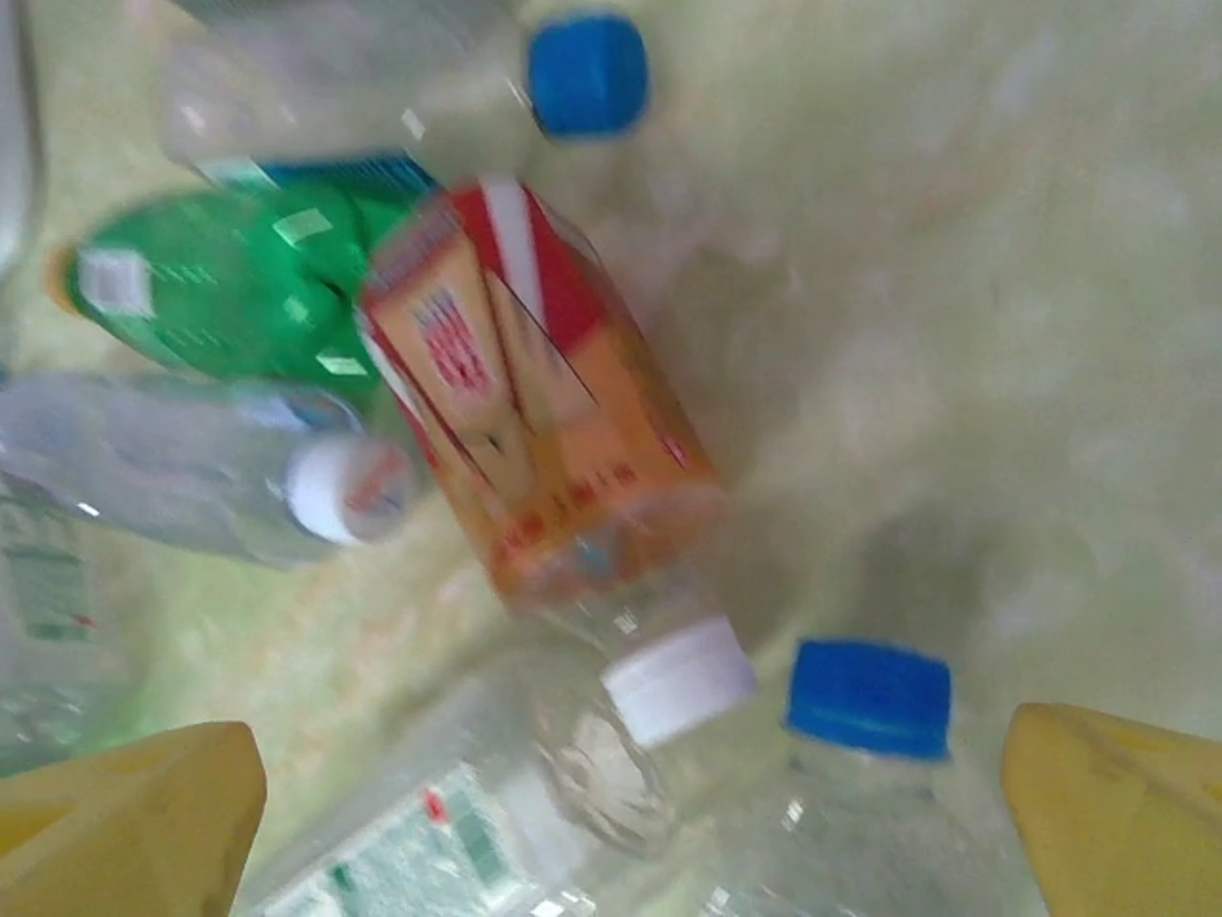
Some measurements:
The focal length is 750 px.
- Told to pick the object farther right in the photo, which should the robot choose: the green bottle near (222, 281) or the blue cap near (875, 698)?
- the blue cap
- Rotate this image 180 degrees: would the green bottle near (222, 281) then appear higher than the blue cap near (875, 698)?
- no
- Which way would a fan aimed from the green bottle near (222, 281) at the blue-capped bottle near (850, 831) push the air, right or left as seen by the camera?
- right
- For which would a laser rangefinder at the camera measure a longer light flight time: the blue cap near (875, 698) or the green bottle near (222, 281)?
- the green bottle
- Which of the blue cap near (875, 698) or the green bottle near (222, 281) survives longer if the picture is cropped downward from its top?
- the blue cap
